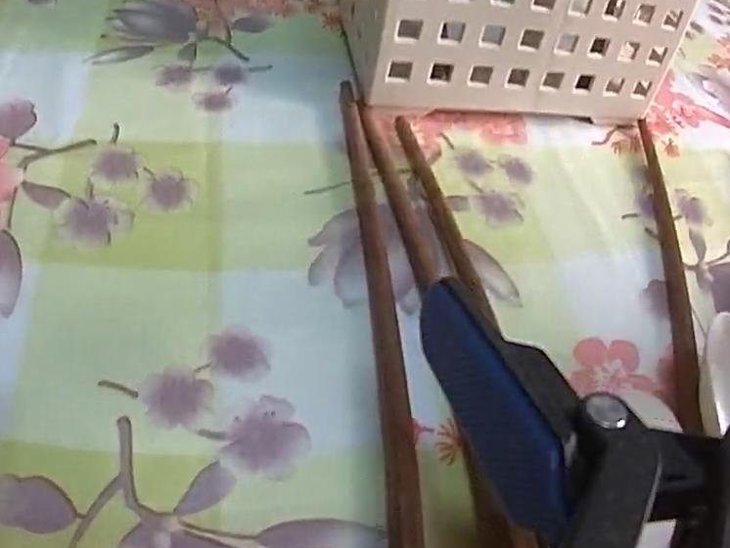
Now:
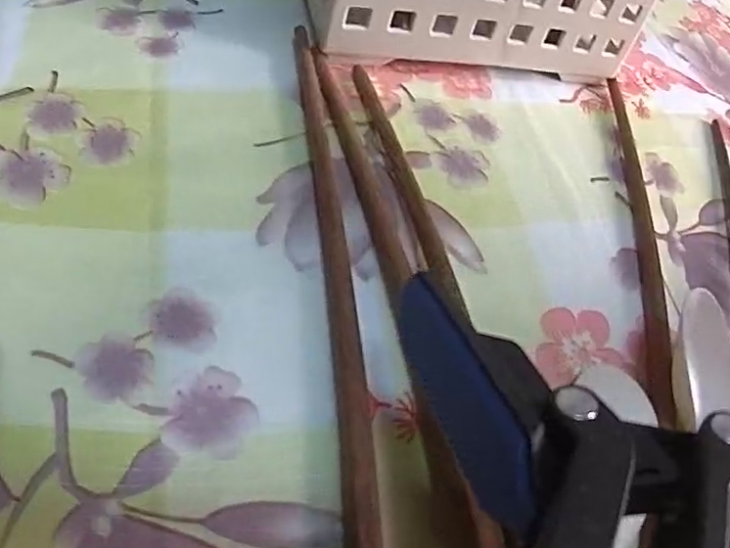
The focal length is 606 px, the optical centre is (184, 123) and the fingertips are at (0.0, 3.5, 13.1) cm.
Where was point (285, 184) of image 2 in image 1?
[334, 228]
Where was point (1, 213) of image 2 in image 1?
[69, 256]
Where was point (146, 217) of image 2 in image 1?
[204, 260]
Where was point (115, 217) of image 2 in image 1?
[176, 259]
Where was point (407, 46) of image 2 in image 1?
[446, 96]
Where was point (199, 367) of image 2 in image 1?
[254, 396]
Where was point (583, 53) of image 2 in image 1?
[613, 96]
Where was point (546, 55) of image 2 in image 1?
[577, 100]
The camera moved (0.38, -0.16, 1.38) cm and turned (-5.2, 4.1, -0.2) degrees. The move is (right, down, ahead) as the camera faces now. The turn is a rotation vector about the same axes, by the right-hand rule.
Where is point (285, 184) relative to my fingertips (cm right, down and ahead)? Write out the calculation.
Same point in image 1: (334, 228)
Lens distortion: too large to triangulate
Estimated depth: about 18.1 cm
Right of the camera = (x - centre x) * depth / focal length = (285 - 184) * 18.1 / 606 = 3.0 cm
Down from the camera = (y - centre y) * depth / focal length = (184 - 123) * 18.1 / 606 = 1.8 cm
From the fingertips = (right, down, depth) - fingertips = (3.0, 1.8, 18.1) - (0.0, 3.5, 13.1) = (3.0, -1.7, 5.0) cm
Between the fingers? no
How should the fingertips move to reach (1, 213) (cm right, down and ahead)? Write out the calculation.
Same point in image 1: (69, 256)
Lens distortion: too large to triangulate
Estimated depth: about 16.9 cm
Right of the camera: about -5.3 cm
Down from the camera: about 2.6 cm
From the fingertips = (right, down, depth) - fingertips = (-5.3, 2.6, 16.9) - (0.0, 3.5, 13.1) = (-5.3, -0.9, 3.8) cm
Between the fingers? no
